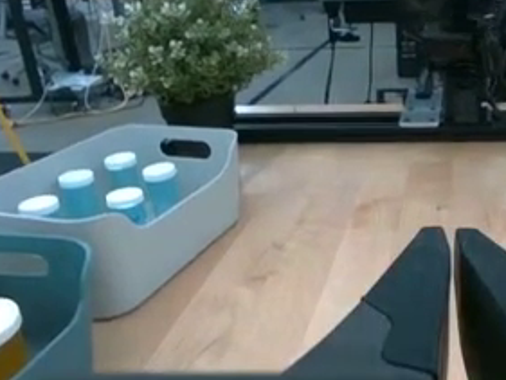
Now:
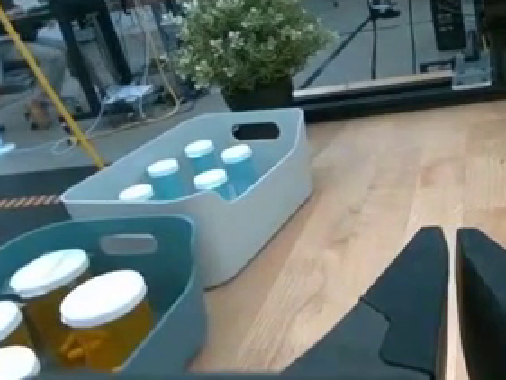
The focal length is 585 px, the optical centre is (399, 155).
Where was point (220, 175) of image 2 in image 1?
[136, 194]
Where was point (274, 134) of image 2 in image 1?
[205, 153]
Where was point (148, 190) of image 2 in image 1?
[53, 202]
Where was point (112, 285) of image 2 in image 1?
out of view
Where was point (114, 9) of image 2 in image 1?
out of view
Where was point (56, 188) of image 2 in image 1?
out of view
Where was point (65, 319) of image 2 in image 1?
out of view
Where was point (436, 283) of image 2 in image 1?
on the gripper
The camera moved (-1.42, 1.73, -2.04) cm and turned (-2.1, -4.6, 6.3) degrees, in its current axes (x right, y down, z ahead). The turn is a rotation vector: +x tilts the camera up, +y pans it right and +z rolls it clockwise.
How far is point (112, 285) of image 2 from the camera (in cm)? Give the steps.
In image 1: out of view, so can't triangulate
Estimated depth: about 33.4 cm
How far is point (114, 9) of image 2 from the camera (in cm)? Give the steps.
In image 1: out of view, so can't triangulate
Estimated depth: about 407.6 cm
